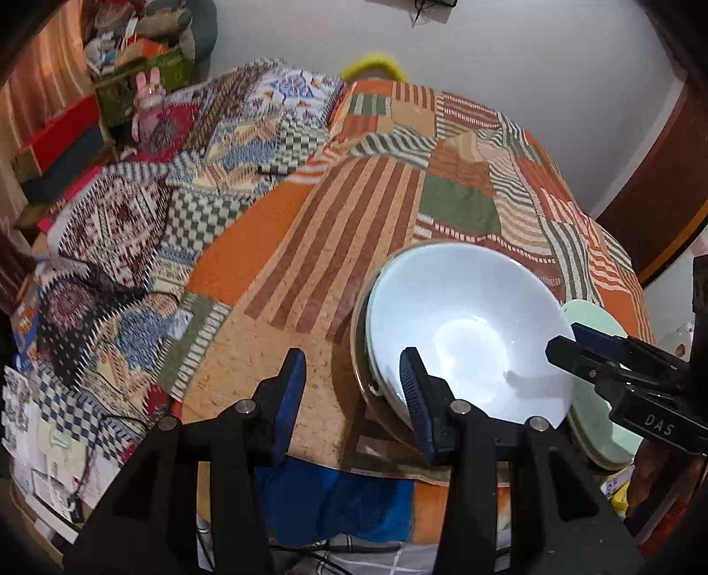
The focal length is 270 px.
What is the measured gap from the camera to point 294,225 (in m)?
0.272

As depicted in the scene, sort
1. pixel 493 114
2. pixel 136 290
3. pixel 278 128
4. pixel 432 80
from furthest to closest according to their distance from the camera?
pixel 432 80 > pixel 493 114 > pixel 278 128 > pixel 136 290

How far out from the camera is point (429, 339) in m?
0.175

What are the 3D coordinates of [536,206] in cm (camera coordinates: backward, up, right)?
(-35.9, 13.0, 29.6)

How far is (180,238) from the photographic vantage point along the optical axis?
1.225 feet

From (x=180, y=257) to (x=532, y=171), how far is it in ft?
2.345

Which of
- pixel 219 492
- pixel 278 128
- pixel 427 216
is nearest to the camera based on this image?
pixel 219 492

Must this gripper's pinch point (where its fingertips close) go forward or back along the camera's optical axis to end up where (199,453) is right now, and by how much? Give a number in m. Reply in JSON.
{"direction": "back", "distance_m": 0.071}

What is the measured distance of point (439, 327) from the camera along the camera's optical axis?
0.181m

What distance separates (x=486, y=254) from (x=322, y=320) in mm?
132

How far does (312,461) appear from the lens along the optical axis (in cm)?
14.2

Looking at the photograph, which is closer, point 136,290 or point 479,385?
point 479,385

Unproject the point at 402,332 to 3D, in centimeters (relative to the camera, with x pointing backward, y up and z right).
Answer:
(-16.6, -2.9, 3.0)

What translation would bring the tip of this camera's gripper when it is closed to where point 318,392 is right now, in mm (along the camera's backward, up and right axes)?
(-39, -36, -24)

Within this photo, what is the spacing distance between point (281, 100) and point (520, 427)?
62.5cm

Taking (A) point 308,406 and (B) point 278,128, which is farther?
(B) point 278,128

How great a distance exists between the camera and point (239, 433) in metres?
0.062

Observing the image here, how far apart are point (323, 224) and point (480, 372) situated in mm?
198

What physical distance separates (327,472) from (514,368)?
14.5cm

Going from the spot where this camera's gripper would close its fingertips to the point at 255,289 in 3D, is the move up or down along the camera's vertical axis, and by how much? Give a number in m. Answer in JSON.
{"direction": "up", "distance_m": 0.031}

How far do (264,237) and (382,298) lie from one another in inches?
6.27

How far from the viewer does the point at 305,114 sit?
0.502 m

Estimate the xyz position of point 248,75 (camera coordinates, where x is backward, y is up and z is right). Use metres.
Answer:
(-0.513, 0.553, -0.279)

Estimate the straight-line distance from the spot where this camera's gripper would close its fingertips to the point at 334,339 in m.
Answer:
0.068

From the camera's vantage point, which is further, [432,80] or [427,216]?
[432,80]

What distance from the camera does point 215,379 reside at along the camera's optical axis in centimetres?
16.5

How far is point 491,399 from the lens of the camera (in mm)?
155
